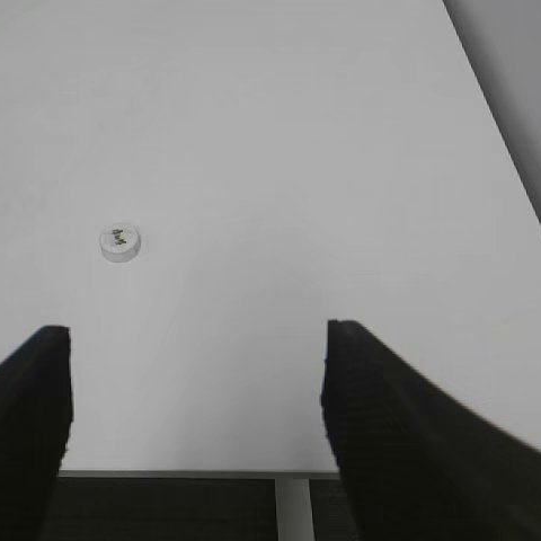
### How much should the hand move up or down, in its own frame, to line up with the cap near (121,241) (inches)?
The up/down offset of the cap near (121,241) from the tool axis, in the gripper's frame, is 3.6 inches down.

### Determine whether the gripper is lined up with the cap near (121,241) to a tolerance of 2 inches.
No

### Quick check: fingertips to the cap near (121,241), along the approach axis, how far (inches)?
Measured along the approach axis, the fingertips are short of the cap near (121,241) by 10.9 inches.

